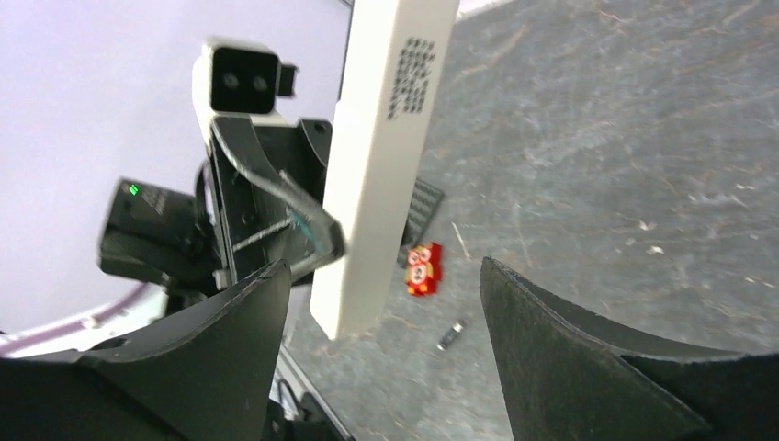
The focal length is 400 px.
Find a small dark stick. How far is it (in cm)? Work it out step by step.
Location: (458, 326)
Edges: (438, 349), (463, 321)
Span in the image = √((463 - 438)² + (349 - 321)²) = 38 px
Actual span ≈ 4.8 cm
Distance = focal length × actual span / span in the image = 400 × 4.8 / 38 = 50.5 cm
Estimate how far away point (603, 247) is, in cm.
38.0
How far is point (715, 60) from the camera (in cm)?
35.9
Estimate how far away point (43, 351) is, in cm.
31.8
